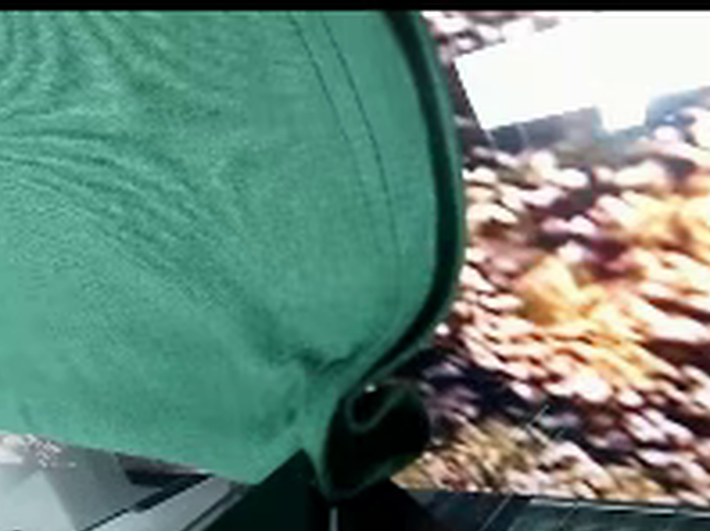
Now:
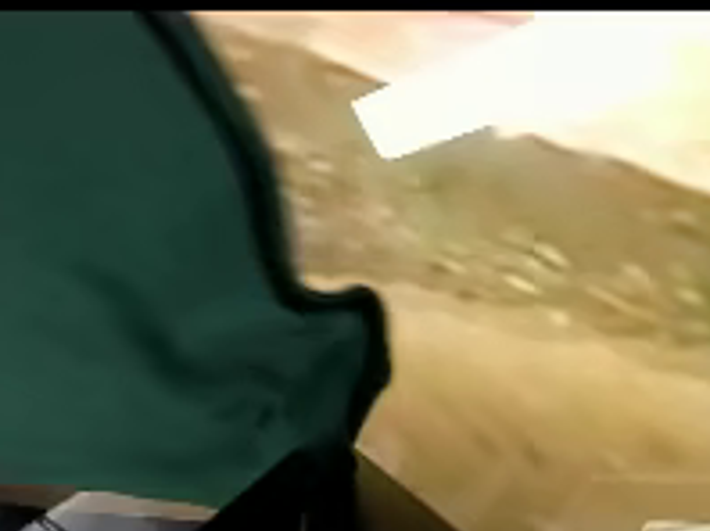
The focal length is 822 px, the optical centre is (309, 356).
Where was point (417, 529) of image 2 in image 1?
on the gripper
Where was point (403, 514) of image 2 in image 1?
on the gripper
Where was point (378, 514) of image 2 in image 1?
on the gripper
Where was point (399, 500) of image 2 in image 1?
on the gripper
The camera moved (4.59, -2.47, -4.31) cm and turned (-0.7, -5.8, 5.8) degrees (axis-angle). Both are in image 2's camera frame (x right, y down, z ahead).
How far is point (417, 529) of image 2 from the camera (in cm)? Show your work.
Match in image 1: it moves with the camera, so can't triangulate
Depth ≈ 15.0 cm
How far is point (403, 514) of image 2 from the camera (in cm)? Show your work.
Match in image 1: it moves with the camera, so can't triangulate
Depth ≈ 15.7 cm
